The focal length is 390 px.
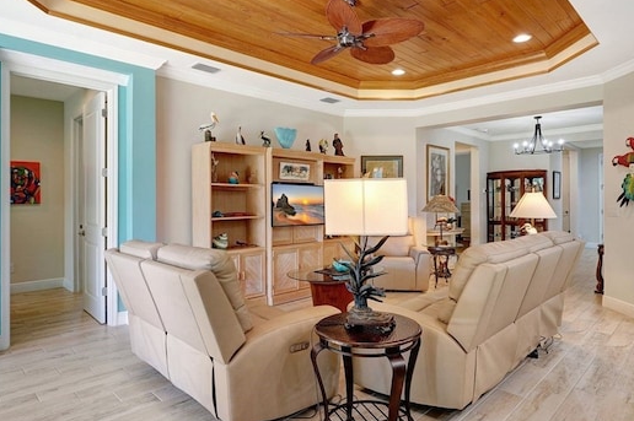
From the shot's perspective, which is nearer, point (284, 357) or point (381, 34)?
point (284, 357)

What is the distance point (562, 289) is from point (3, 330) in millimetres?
4790

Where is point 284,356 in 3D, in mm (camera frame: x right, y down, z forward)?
(-176, 804, 2145)

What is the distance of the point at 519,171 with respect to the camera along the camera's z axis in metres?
8.34

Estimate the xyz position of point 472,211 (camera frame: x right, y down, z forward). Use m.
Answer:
(3.51, 0.03, 8.56)

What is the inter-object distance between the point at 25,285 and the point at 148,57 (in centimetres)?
387

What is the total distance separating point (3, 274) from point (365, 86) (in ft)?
15.2

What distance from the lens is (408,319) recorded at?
7.01 feet

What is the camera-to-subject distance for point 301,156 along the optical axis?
510 centimetres

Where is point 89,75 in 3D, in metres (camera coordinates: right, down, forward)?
(-2.15, -1.28, 3.70)

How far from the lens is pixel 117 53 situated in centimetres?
371

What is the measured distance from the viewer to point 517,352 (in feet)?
8.76

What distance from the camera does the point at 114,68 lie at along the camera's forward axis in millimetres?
3763

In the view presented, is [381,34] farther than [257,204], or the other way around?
[257,204]

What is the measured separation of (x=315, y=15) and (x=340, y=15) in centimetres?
89

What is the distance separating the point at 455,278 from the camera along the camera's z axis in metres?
2.23

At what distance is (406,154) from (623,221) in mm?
3036

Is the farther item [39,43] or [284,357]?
[39,43]

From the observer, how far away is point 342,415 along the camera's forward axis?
2.31 metres

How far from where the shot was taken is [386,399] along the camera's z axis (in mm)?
2475

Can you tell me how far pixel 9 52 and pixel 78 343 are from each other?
8.33ft

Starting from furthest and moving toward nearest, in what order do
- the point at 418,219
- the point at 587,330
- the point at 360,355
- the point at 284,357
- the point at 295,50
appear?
1. the point at 418,219
2. the point at 295,50
3. the point at 587,330
4. the point at 284,357
5. the point at 360,355

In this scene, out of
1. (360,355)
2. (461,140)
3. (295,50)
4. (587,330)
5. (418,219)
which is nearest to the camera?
(360,355)
